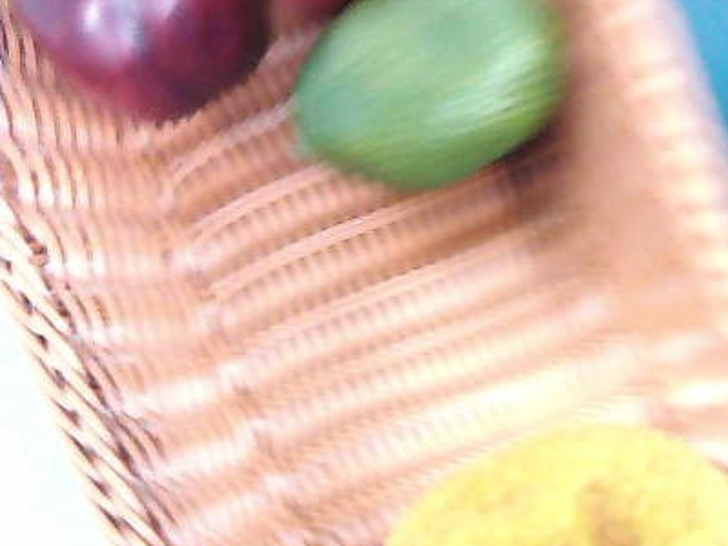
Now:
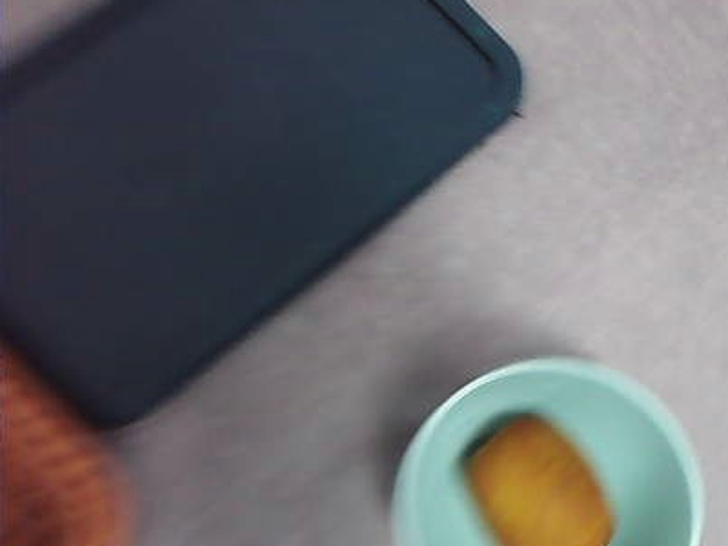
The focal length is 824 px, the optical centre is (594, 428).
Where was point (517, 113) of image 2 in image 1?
out of view
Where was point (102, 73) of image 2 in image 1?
out of view
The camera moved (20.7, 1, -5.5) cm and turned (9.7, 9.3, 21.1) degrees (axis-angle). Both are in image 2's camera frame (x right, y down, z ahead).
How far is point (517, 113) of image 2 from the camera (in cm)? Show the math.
Match in image 1: out of view, so can't triangulate
Depth by eye ≈ 41.7 cm
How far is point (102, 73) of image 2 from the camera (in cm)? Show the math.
Match in image 1: out of view, so can't triangulate
Depth by eye ≈ 38.4 cm
